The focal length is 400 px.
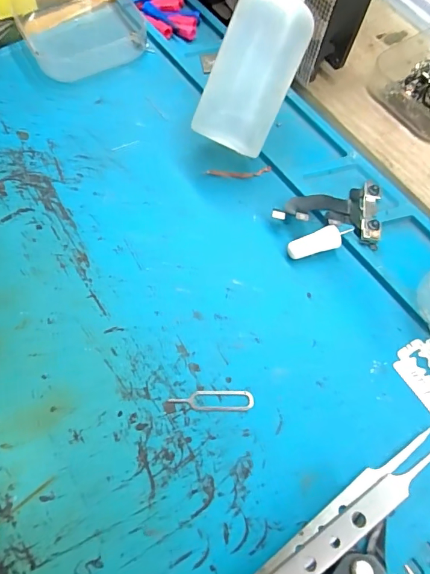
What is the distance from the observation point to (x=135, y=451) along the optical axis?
0.493 feet

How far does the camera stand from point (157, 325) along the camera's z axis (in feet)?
0.56

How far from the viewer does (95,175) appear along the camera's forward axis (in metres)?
0.20

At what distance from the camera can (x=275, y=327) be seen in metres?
0.17

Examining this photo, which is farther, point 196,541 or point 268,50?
point 268,50

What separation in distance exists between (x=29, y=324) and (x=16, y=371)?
0.064 ft

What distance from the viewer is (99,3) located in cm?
24.5

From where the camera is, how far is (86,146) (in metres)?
0.21

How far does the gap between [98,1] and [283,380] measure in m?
0.25

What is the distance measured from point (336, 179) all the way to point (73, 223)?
0.13 metres

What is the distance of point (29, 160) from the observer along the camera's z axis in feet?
0.66

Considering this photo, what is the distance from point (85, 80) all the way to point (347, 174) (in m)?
0.15

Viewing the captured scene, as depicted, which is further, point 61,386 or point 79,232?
point 79,232

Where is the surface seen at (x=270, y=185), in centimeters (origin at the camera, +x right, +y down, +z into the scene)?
(2.7, -5.0, 19.9)

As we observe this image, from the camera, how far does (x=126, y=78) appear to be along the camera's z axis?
22.4cm

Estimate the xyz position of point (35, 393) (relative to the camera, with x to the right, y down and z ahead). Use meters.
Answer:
(-0.070, 0.042, 0.158)

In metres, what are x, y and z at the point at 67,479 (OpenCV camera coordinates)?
(-0.054, 0.070, 0.146)

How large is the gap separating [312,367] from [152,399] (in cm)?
6.6

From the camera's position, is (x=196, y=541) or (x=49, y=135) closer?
(x=196, y=541)

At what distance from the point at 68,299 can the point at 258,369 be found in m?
0.09

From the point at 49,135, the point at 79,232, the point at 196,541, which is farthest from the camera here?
the point at 49,135

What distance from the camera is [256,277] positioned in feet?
0.59

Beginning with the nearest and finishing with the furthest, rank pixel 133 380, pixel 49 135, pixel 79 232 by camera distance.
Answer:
pixel 133 380 → pixel 79 232 → pixel 49 135
